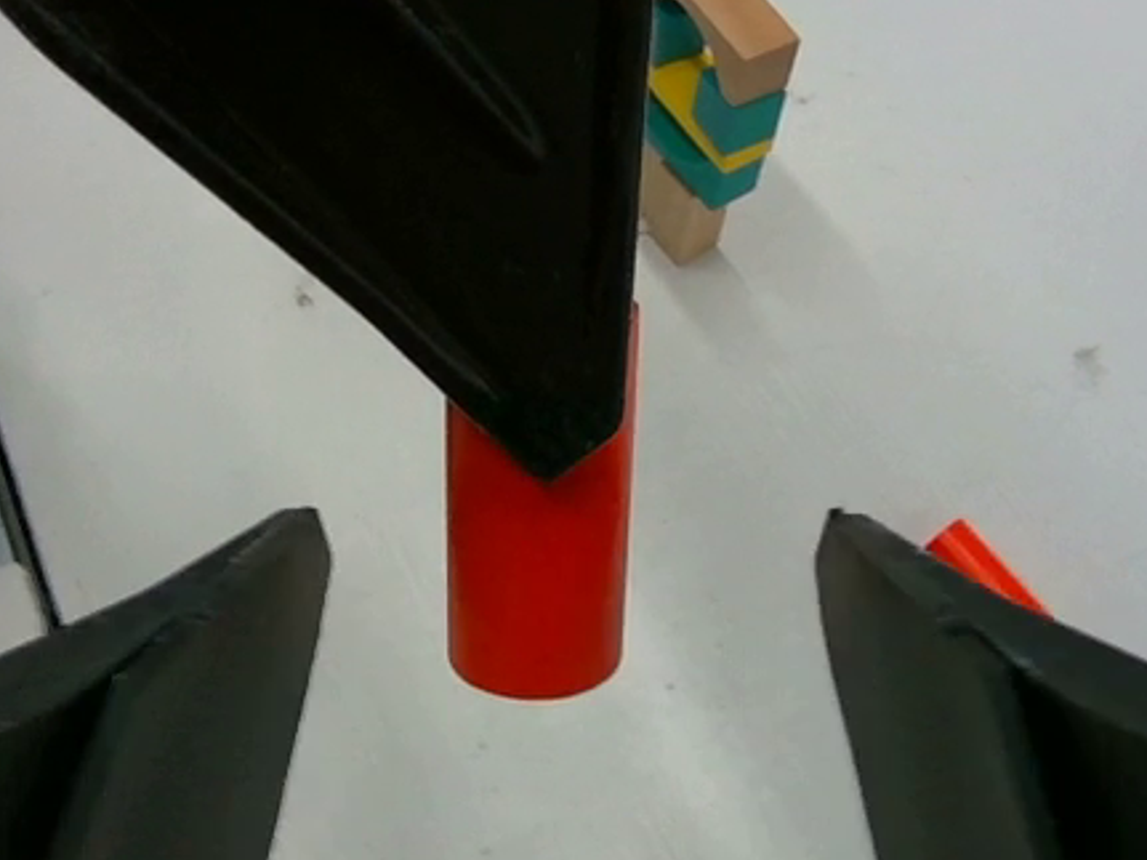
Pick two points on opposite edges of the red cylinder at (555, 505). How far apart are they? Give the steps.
True size ≈ 2.3 cm
Edges: (448, 505), (629, 505)
Apparent size = 629 - 448 = 181 px
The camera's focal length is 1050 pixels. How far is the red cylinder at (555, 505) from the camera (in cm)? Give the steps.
Depth = focal length · true size / apparent size = 1050 · 2.3 / 181 = 13.3 cm
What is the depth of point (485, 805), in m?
0.371
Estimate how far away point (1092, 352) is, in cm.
47.3
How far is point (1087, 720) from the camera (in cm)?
7.3
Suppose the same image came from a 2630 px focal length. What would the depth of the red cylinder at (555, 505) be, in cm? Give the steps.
Depth = focal length · true size / apparent size = 2630 · 2.3 / 181 = 33.4 cm
